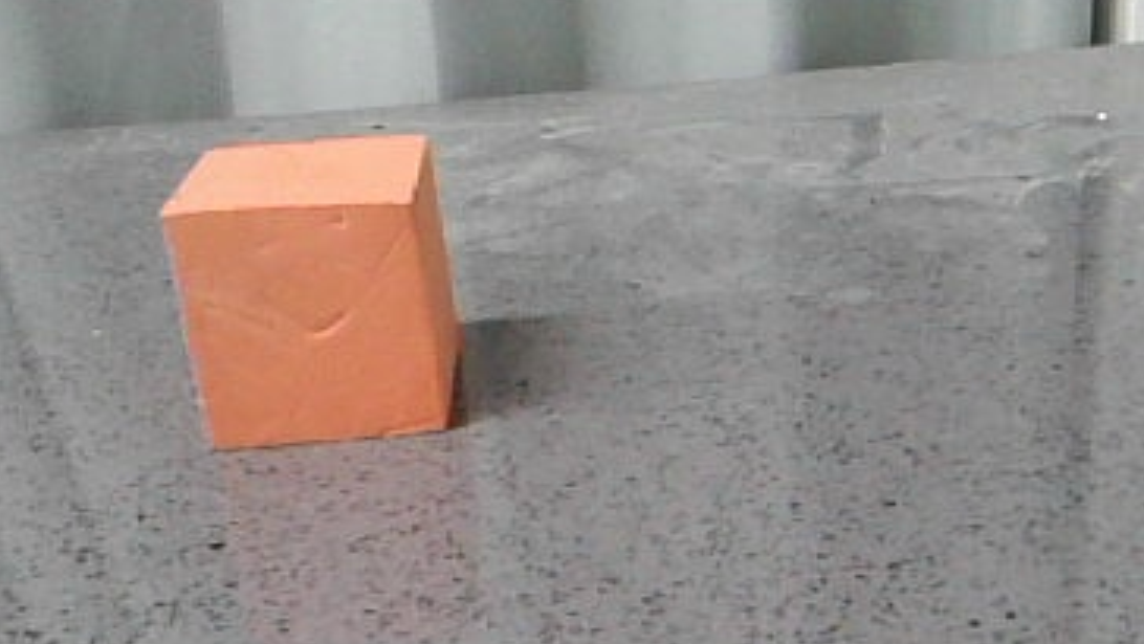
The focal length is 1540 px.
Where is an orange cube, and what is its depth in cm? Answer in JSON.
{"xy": [306, 246], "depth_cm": 36.8}
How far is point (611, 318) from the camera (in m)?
0.45
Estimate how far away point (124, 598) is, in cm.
32.7
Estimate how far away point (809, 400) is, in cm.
39.2
